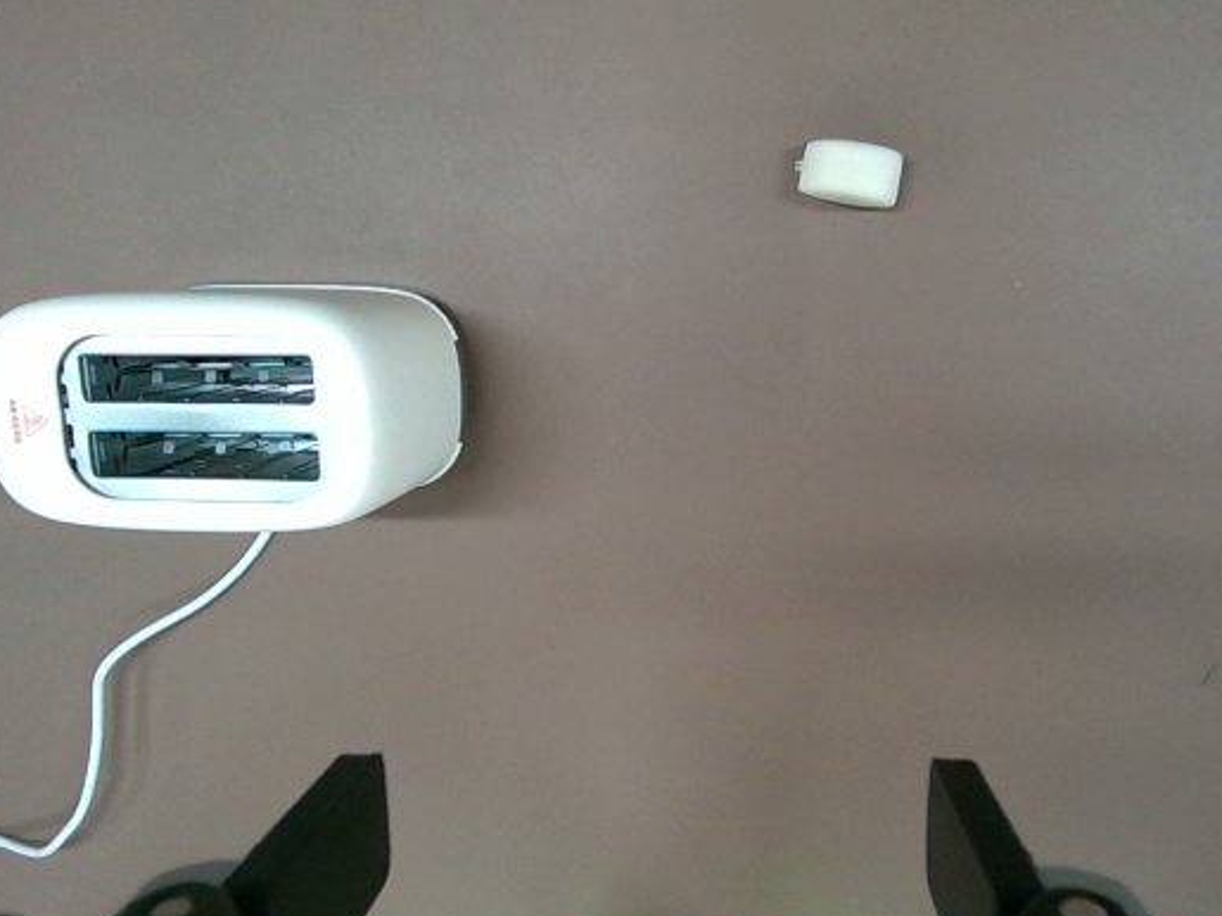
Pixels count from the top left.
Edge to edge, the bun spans 39 millimetres.
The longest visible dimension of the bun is 68 millimetres.
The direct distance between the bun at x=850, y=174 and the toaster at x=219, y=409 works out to 397 millimetres.
